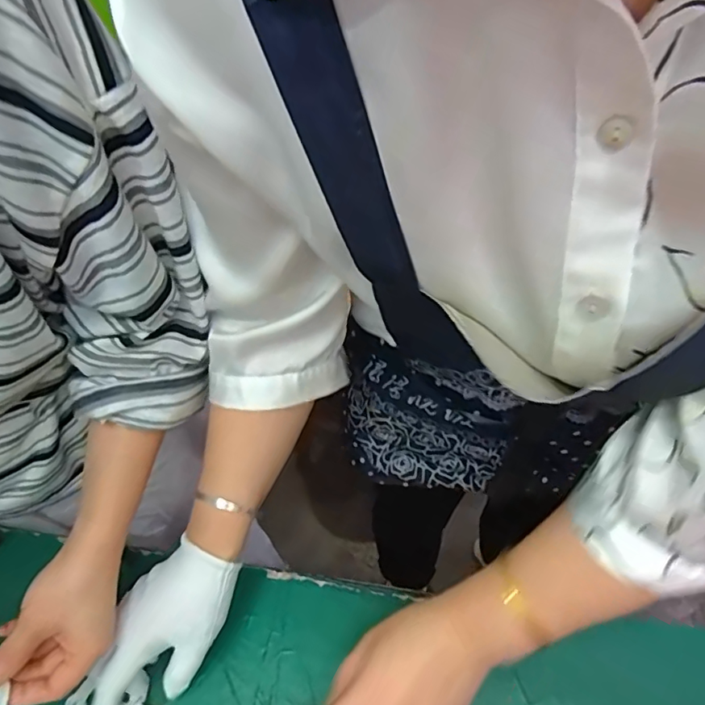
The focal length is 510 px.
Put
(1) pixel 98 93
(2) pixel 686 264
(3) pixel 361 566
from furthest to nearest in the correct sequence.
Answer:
(3) pixel 361 566, (1) pixel 98 93, (2) pixel 686 264

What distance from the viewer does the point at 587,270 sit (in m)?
0.231

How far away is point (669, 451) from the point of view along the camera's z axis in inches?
10.97

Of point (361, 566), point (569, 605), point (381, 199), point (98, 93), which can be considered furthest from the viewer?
point (361, 566)

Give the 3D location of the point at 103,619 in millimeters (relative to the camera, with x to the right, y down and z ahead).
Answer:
(-183, 197, 345)

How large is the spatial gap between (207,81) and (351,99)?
58 mm

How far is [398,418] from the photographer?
49.8 cm

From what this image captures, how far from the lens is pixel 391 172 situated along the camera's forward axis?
235 millimetres

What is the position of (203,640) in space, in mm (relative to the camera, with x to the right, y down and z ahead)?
(-117, 226, 370)

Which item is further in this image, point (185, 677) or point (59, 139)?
point (185, 677)

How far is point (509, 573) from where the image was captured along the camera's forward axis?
319 millimetres

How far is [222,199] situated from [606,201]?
19.2cm

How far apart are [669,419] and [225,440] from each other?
29.1cm

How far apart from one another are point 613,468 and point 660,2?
0.713ft

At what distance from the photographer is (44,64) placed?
243mm

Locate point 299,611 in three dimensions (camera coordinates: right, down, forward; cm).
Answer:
(-4.9, 23.8, 44.2)

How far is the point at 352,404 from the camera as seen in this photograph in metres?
0.545

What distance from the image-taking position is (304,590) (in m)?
0.455

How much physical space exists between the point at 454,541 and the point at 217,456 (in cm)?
97.8

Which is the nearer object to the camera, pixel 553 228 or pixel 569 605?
pixel 553 228

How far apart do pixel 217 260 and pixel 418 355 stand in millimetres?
150

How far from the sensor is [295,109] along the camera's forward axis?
22.1 cm

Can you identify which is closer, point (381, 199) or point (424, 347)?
point (381, 199)
